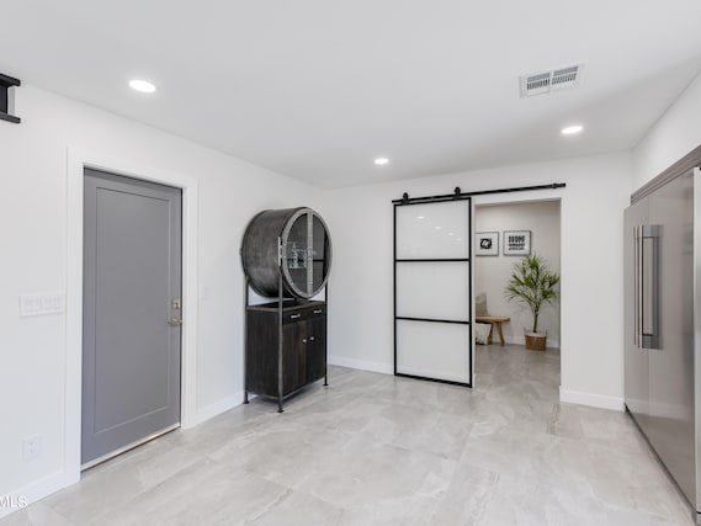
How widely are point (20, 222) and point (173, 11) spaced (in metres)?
1.50

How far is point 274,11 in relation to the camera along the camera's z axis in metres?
1.52

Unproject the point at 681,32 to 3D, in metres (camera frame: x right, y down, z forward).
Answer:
(1.49, -1.04, 1.75)

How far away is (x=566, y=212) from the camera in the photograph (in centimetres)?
381

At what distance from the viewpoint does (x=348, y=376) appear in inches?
182

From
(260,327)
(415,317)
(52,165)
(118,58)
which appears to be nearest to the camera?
(118,58)

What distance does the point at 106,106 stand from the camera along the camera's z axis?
2398 millimetres

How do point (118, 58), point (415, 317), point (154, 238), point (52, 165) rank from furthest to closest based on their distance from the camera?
point (415, 317), point (154, 238), point (52, 165), point (118, 58)

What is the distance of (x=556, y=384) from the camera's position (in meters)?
4.30

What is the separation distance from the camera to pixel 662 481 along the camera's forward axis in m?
2.43

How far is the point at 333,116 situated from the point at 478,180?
223cm

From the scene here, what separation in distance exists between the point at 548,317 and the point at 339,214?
392cm

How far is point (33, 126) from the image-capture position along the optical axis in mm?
2090

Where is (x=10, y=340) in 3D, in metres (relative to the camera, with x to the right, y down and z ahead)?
(-1.90, 0.43, 1.98)

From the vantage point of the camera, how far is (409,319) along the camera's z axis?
4592 millimetres

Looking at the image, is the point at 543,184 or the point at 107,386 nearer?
the point at 107,386

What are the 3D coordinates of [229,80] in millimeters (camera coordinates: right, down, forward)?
(-696, -1047, 2095)

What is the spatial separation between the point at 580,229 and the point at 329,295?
9.84ft

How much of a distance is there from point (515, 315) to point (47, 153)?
21.7 feet

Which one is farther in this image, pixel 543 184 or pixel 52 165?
pixel 543 184

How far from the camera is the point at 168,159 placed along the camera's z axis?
2884 mm

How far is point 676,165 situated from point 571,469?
2.08m

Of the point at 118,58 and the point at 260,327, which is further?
the point at 260,327
